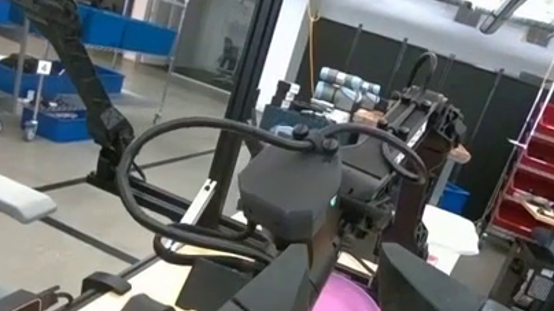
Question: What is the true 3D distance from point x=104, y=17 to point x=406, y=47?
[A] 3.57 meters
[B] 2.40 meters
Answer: [B]

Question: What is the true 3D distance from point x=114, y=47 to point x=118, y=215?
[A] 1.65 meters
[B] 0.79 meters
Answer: [A]

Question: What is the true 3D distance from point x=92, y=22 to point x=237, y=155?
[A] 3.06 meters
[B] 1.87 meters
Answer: [A]

